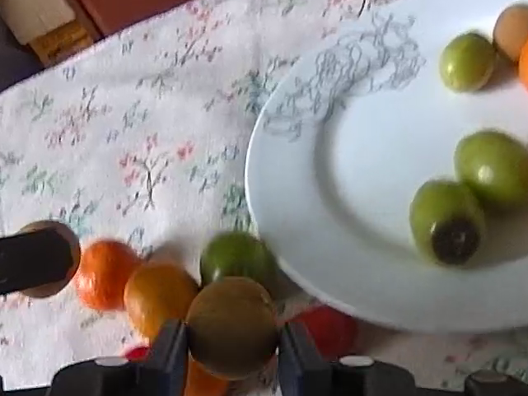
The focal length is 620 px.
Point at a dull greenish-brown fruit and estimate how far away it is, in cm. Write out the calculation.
Pixel: (231, 327)
Endpoints: (225, 277), (242, 381)
Size in the image = sqrt((242 - 225)**2 + (381 - 277)**2) = 105 px
Actual size ~ 2.5 cm
Distance from the camera = focal length * actual size / size in the image = 620 * 2.5 / 105 = 14.8 cm
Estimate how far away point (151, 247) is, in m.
0.293
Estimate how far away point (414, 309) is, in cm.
19.3
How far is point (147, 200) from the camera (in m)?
0.319
